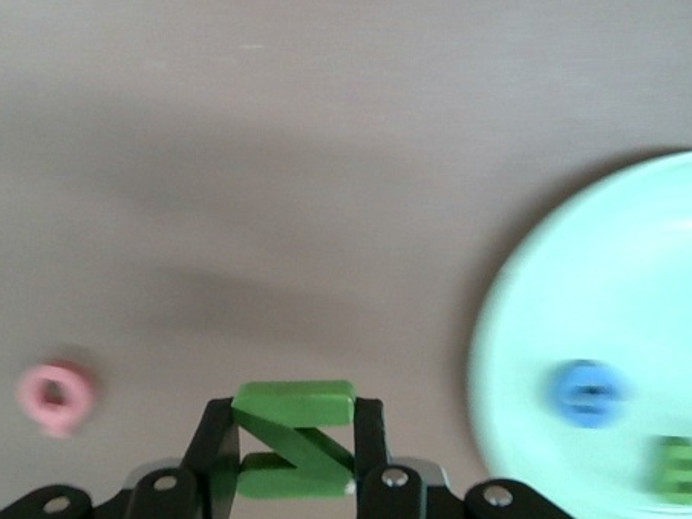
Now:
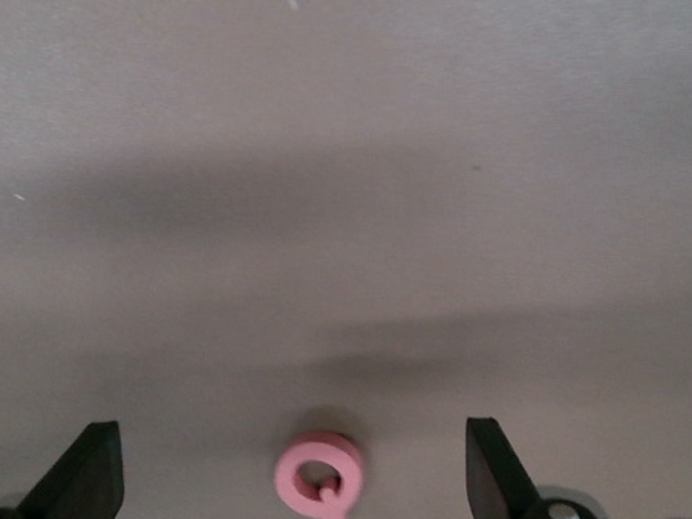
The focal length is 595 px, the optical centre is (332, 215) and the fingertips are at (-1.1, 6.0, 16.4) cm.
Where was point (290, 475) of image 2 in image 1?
[33, 384]
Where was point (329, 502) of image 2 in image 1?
[54, 414]
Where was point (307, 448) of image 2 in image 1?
[54, 371]
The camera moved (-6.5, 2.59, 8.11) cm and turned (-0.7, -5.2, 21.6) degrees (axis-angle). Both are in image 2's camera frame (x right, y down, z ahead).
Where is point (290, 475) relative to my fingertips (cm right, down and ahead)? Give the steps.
Match in image 1: (33, 384)
Lens distortion: small
Corrected for the turn = (33, 384) rotated by (0.7, 5.2, -21.6) degrees = (175, 455)
Disparity in x = 175 - 290 = -115 px
Pixels from centre = 175 - 332 = -157 px
Depth = (focal length × move right - pixels from centre × move ahead) / disparity = (595 × (-6.5) - (-157) × 8.11) / (-115) = (-3867.5 - (-1273.27)) / (-115) = -2594.23 / (-115) = 22.6 cm
Right of the camera = (x - centre x) × depth / focal length = (290 - 332) × 22.6 / 595 = -1.6 cm
Down from the camera = (y - centre y) × depth / focal length = (475 - 215) × 22.6 / 595 = 9.9 cm
From the fingertips = (right, down, depth) - fingertips = (-1.6, 9.9, 22.6) - (-1.1, 6.0, 16.4) = (-0.5, 3.9, 6.2) cm
Would closing now pinch that exact spot? no
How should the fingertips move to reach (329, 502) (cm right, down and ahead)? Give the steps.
Match in image 1: (54, 414)
Lens distortion: small
Corrected for the turn = (54, 414) rotated by (0.7, 5.2, -21.6) degrees = (204, 475)
Disparity in x = 204 - 329 = -125 px
Pixels from centre = 204 - 332 = -128 px
Depth = (focal length × move right - pixels from centre × move ahead) / disparity = (595 × (-6.5) - (-128) × 8.11) / (-125) = (-3867.5 - (-1038.08)) / (-125) = -2829.42 / (-125) = 22.6 cm
Right of the camera = (x - centre x) × depth / focal length = (329 - 332) × 22.6 / 595 = -0.1 cm
Down from the camera = (y - centre y) × depth / focal length = (502 - 215) × 22.6 / 595 = 10.9 cm
From the fingertips = (right, down, depth) - fingertips = (-0.1, 10.9, 22.6) - (-1.1, 6.0, 16.4) = (1.0, 4.9, 6.2) cm
Would closing now pinch that exact spot? no
